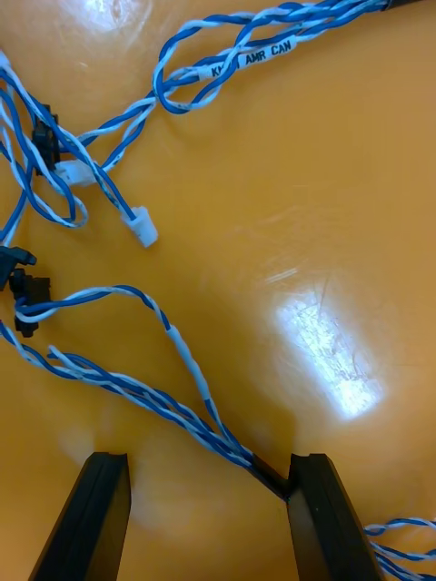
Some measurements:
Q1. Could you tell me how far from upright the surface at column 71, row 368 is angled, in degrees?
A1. about 87°

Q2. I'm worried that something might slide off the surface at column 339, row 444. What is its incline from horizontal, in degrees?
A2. about 0°

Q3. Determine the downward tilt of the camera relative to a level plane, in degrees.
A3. about 74°

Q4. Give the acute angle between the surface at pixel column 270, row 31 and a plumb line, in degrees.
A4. about 79°

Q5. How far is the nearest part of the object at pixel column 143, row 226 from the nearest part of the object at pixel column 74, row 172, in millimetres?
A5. about 10 mm

